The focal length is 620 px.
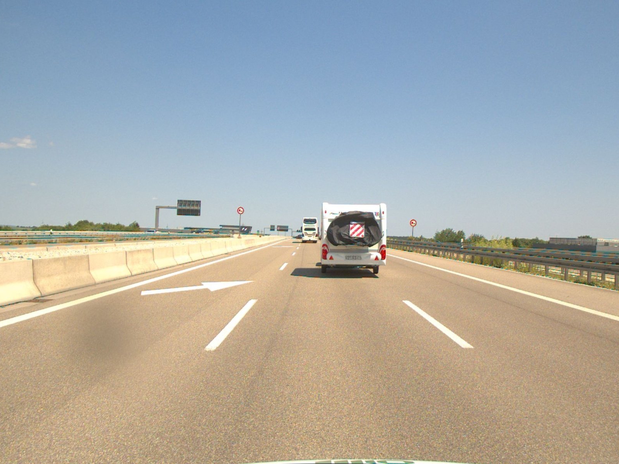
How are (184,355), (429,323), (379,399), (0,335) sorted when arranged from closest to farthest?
1. (379,399)
2. (184,355)
3. (0,335)
4. (429,323)

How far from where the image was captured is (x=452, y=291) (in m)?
16.8

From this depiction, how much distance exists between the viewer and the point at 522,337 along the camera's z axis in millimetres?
9350

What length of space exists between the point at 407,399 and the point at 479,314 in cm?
674

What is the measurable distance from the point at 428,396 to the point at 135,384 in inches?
114

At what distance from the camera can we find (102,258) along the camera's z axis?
61.8ft

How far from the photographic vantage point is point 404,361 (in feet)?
24.5

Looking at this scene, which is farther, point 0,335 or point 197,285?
point 197,285

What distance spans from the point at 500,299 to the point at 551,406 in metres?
9.66

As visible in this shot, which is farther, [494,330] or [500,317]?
[500,317]

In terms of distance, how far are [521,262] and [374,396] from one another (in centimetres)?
2472

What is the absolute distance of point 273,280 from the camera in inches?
799

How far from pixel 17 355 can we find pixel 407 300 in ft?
29.3

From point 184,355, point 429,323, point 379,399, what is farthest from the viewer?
point 429,323

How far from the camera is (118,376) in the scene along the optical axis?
6663mm

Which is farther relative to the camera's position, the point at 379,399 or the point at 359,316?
the point at 359,316

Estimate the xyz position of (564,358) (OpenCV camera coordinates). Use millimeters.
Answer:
(3187, 1511, 7717)

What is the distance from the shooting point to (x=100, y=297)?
14.4 meters

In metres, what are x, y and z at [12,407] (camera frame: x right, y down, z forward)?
(-2.52, 1.43, 5.42)

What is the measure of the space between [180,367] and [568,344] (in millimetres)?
5366

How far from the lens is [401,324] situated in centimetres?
1052

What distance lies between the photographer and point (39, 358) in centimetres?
756

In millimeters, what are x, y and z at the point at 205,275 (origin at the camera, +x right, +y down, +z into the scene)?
(-3634, 1458, 21962)
